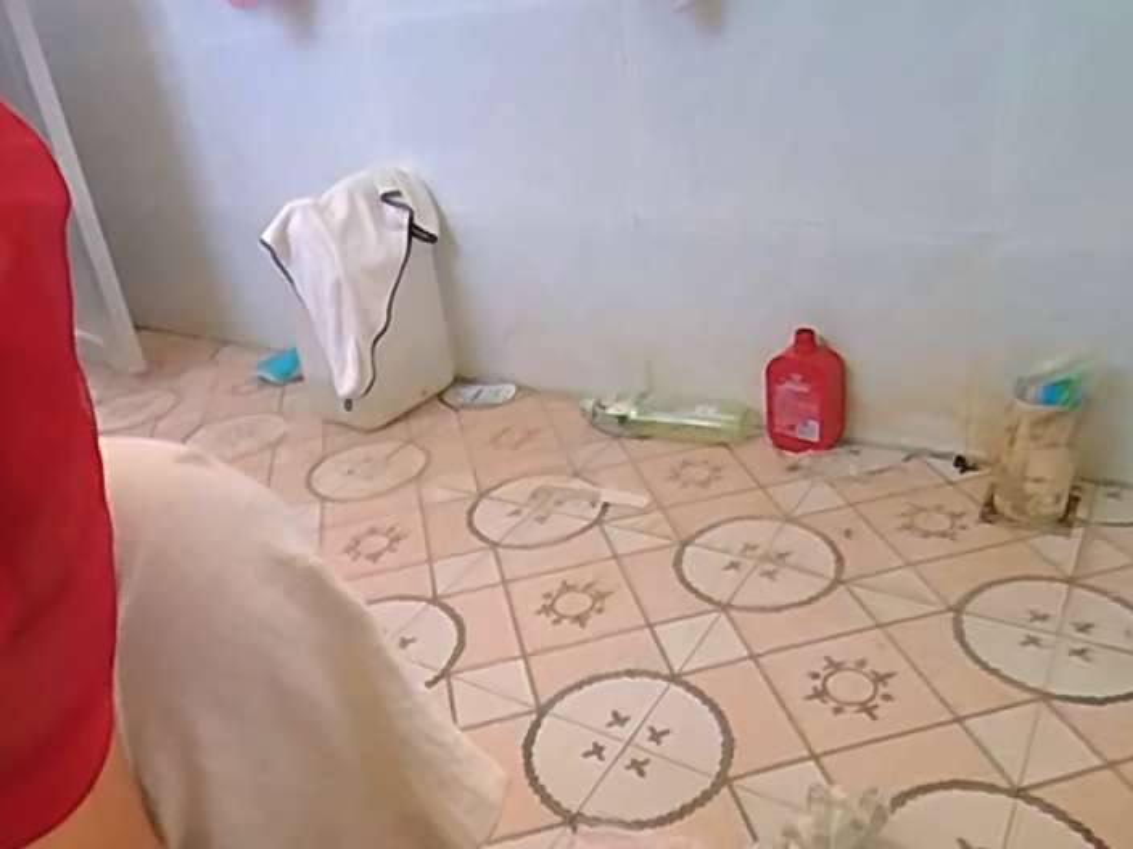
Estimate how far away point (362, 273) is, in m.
1.329
